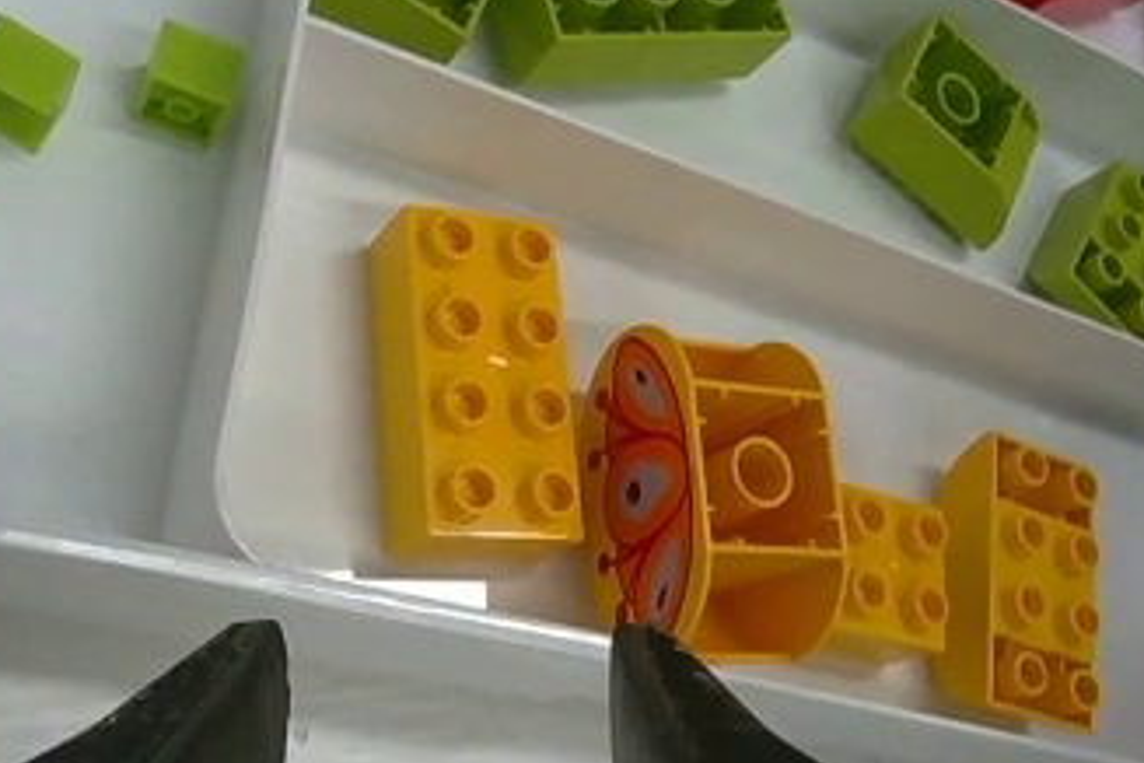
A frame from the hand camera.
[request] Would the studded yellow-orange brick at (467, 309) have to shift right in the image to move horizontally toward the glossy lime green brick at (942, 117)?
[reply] yes
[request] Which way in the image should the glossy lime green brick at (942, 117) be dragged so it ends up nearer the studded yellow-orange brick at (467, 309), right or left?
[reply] left
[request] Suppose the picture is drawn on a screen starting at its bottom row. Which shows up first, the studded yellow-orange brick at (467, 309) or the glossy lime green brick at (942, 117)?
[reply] the studded yellow-orange brick
